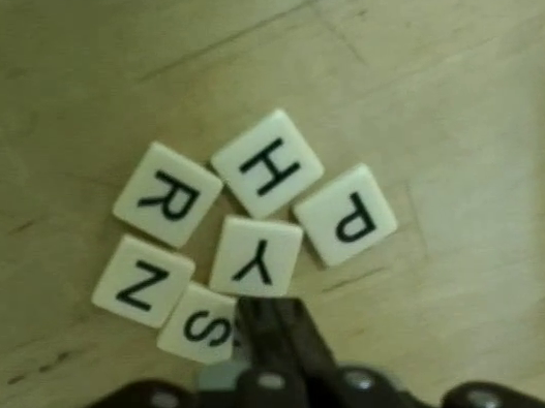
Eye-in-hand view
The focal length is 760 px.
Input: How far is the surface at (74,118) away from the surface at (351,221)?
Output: Estimated: 6.7 centimetres.
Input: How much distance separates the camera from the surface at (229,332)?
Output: About 18.3 centimetres.
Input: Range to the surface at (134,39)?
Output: 15.6 centimetres, roughly.
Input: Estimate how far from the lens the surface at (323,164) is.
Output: Roughly 17.7 centimetres.
